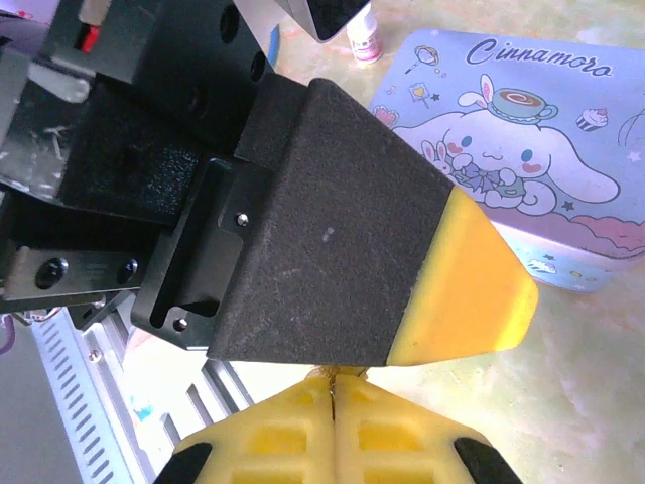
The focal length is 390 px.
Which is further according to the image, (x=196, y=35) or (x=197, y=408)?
(x=197, y=408)

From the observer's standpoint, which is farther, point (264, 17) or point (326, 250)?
point (264, 17)

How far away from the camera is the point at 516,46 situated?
0.816 feet

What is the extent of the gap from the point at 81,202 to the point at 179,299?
35 millimetres

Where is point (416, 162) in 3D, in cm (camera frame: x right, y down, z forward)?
(1.7, -1.5, 7.2)

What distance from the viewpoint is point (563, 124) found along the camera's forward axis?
0.722ft

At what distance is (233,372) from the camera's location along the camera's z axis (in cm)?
31.1

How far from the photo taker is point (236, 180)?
0.266 feet

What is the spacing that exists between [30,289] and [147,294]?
22mm

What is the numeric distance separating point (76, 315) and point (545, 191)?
0.403 metres

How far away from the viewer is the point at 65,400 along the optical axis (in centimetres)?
35.1

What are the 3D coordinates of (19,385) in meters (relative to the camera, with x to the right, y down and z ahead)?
(-0.297, 0.139, 0.377)

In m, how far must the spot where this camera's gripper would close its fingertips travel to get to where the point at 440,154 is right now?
0.184

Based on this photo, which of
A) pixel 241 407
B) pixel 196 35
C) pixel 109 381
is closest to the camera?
pixel 196 35

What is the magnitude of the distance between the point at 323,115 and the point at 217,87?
0.069 feet

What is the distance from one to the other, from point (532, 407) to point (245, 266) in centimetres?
23.7

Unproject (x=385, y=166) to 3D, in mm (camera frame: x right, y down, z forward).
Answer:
(11, -14, 72)

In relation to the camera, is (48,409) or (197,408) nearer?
(197,408)

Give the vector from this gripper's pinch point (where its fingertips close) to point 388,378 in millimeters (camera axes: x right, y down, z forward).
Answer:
(42, 58, 178)

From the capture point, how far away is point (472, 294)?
0.076m

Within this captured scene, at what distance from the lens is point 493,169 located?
0.735 ft

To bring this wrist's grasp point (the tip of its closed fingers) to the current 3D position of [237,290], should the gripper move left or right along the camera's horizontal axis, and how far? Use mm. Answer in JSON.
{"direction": "left", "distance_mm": 18}

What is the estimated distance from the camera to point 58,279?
70 mm

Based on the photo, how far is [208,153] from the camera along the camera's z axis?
8.3 cm

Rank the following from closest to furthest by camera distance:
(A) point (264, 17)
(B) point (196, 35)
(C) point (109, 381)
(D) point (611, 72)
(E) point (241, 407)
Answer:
(B) point (196, 35), (D) point (611, 72), (E) point (241, 407), (C) point (109, 381), (A) point (264, 17)

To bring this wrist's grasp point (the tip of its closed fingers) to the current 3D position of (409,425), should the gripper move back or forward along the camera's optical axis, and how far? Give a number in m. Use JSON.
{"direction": "back", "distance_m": 0.023}
